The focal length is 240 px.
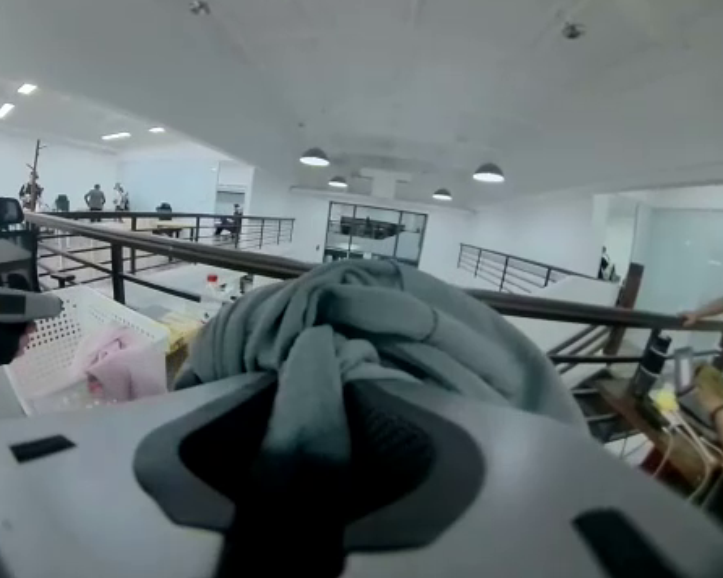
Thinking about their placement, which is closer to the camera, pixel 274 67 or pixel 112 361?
pixel 112 361

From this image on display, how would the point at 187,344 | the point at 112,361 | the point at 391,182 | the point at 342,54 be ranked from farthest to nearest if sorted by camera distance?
1. the point at 391,182
2. the point at 342,54
3. the point at 187,344
4. the point at 112,361

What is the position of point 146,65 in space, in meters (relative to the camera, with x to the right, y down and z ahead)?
(-2.170, -2.307, 1.279)

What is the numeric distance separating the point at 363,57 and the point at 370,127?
6.113ft

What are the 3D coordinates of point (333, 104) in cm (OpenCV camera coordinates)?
(-39.8, -328.3, 360.7)

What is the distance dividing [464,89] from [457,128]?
1097mm

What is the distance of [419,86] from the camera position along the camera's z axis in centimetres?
302.1

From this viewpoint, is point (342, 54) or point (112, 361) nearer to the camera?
point (112, 361)

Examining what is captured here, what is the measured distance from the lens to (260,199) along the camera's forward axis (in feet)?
18.04

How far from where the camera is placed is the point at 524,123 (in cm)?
332.2

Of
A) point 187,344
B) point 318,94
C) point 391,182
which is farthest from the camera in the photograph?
point 391,182

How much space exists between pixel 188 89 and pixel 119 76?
1.00 meters

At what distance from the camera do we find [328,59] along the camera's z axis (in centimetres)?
251.0

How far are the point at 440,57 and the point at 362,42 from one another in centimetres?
105.5

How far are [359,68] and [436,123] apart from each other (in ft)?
6.24

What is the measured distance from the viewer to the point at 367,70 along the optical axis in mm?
2747

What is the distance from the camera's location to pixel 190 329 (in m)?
0.66

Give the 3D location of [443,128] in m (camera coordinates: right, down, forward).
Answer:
(1.688, -2.990, 4.079)

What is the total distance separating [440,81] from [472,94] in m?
0.58

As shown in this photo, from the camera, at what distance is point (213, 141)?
9.426ft

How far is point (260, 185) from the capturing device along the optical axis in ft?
17.45

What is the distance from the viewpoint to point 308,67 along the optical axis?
2.65 meters
